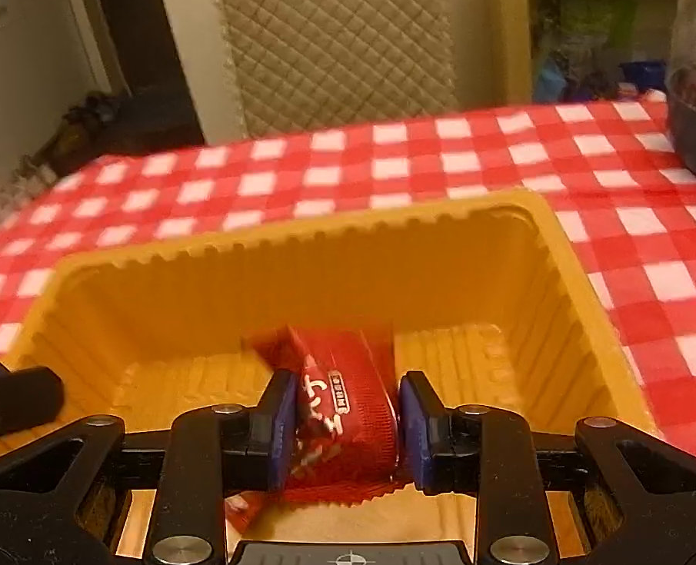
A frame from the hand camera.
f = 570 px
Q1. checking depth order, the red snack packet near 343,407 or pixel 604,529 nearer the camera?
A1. Closer: pixel 604,529

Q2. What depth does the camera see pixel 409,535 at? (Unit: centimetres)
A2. It's roughly 21.9 centimetres from the lens.

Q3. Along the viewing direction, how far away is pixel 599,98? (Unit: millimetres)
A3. 992 millimetres from the camera.

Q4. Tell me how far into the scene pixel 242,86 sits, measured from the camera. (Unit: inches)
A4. Maybe 41.4 inches.

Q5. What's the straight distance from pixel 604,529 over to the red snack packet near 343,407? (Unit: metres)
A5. ~0.070 metres

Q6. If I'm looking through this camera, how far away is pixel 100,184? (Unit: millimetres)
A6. The camera is 520 millimetres from pixel 100,184.

